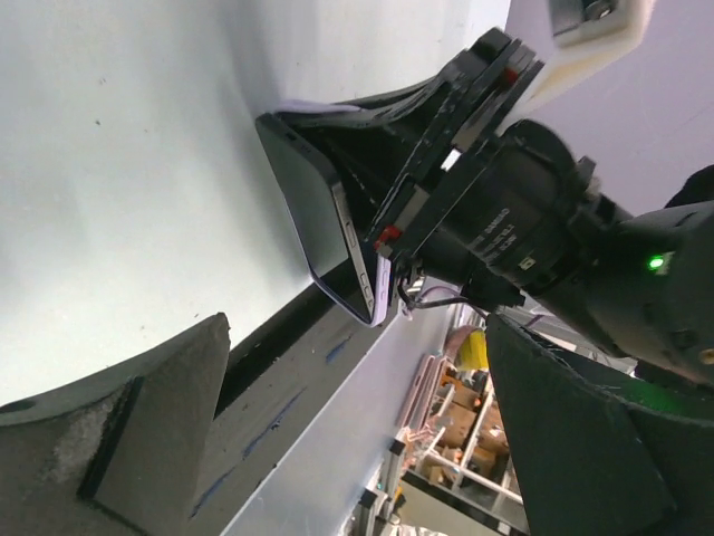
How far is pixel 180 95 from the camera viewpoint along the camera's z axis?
0.607 ft

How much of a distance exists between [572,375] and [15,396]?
193 mm

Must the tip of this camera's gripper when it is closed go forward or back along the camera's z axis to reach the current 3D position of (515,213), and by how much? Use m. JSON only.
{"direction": "forward", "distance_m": 0.042}

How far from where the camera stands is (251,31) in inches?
8.23

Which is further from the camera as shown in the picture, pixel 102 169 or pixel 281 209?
pixel 281 209

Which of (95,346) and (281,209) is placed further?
(281,209)

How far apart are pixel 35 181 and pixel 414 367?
72.9 cm

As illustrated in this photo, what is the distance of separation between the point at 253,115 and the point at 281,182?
4.5 cm

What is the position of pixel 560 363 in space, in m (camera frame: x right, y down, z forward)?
(0.045, 0.021, 0.097)

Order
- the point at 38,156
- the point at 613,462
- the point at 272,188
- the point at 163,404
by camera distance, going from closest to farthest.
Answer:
the point at 613,462, the point at 163,404, the point at 38,156, the point at 272,188

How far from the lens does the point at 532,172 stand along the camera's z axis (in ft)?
0.615

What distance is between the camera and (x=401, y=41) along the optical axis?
349 millimetres

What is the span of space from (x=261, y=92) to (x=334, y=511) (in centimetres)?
60.9

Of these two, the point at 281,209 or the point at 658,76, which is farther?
the point at 658,76

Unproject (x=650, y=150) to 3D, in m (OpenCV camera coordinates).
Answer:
(0.450, -0.188, 0.669)

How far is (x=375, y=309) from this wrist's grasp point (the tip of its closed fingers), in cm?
14.3

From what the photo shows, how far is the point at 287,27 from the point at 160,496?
22.3 cm

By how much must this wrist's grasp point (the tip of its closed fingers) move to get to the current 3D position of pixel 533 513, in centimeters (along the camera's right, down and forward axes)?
(4.5, 4.2, -4.2)

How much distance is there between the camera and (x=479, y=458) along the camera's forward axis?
450.7cm

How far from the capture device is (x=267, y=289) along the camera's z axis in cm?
29.6

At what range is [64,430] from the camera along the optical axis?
0.219ft

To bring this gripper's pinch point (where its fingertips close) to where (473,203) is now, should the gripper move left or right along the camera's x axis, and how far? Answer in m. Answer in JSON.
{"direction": "right", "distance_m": 0.052}

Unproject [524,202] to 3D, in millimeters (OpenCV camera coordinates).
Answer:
(71, -30, 189)

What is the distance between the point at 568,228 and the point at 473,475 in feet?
15.373

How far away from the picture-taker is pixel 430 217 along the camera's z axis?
19.9 centimetres

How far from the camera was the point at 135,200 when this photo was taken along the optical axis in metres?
0.183

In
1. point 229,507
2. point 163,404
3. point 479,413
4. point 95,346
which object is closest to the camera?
point 163,404
